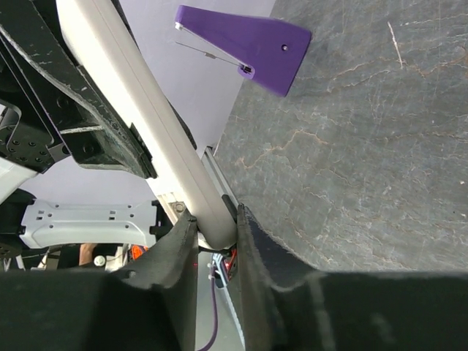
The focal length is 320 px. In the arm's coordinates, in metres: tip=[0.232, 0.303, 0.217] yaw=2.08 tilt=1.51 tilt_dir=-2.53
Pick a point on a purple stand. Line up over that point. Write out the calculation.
Purple stand: pixel (265, 42)
Where the gripper would land: (219, 212)
Error right in the image ~ -0.110 m (measured in the arm's xy plane; from this camera angle, the point appears right of the landing spot)
Error up in the image ~ 0.364 m
Image right, in the arm's axes = (cos(yaw), sin(yaw)) = (cos(2.08), sin(2.08)) = (-0.487, 0.873)
Image up, in the arm's axes = (-sin(yaw), cos(yaw)) = (-0.873, -0.487)
Move = error right * image right + error up * image up = -0.110 * (-0.487, 0.873) + 0.364 * (-0.873, -0.487) = (-0.264, -0.273) m
New position = tip + move = (0.232, 0.303) + (-0.264, -0.273) = (-0.032, 0.030) m
Distance to move = sqrt((-0.264)**2 + (-0.273)**2) = 0.380 m
Lined up already (within 0.02 m)? 0.380 >= 0.02, so no
